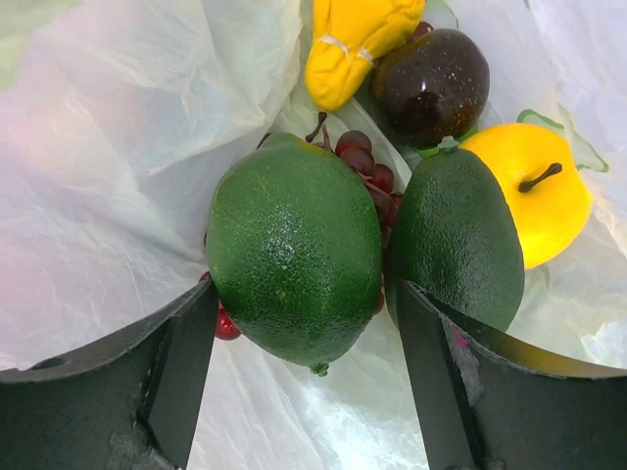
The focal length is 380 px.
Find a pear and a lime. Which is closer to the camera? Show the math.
Pear: pixel (551, 211), depth ≈ 17.4 cm
Lime: pixel (295, 225), depth ≈ 12.7 cm
Compare the depths: 12.7 < 17.4
Closer to the camera: lime
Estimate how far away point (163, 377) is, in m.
0.092
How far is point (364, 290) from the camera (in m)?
0.135
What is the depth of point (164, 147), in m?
0.173
